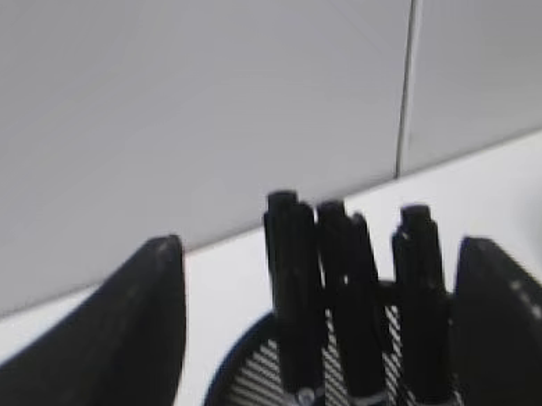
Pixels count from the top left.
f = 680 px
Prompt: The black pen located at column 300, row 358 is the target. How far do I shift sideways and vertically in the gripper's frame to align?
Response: 0.3 cm left; 3.8 cm down

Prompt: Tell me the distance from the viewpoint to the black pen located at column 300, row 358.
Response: 15.7 cm

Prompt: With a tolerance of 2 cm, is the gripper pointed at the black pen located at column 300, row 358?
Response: No

